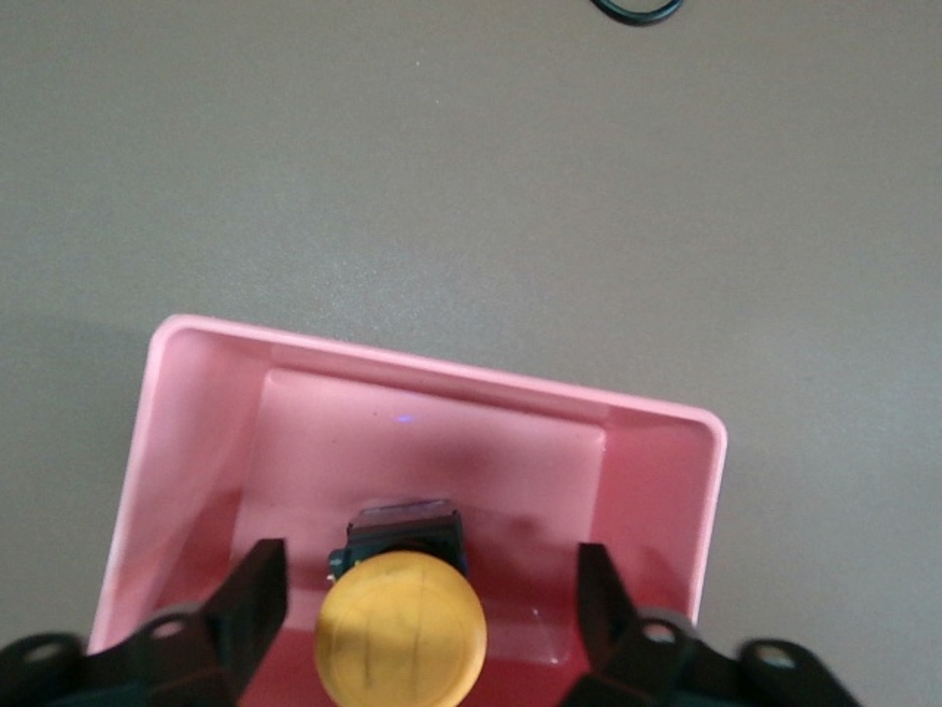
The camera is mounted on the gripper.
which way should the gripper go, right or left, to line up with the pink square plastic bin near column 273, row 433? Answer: left
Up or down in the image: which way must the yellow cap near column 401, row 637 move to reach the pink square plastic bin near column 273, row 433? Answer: up
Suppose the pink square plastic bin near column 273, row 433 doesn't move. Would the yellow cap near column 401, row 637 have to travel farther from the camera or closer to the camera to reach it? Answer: farther
